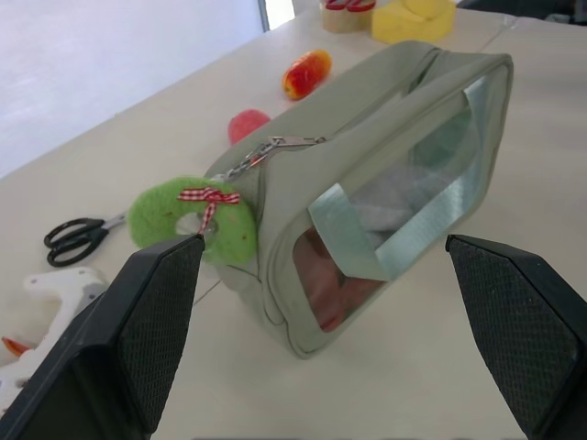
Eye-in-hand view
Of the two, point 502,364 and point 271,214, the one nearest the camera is point 502,364.
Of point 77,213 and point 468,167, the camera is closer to point 468,167.
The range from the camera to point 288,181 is 19.5 centimetres.
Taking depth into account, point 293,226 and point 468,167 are 17.6 centimetres apart.
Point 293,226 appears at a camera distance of 19.1 centimetres.
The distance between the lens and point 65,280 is 33.5 centimetres.
